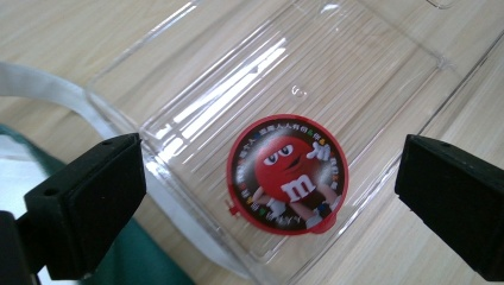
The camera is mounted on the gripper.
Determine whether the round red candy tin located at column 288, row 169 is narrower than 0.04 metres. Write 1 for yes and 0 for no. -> 0
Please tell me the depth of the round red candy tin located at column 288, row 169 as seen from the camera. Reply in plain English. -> From where the picture was taken, the round red candy tin located at column 288, row 169 is about 13.4 centimetres away.
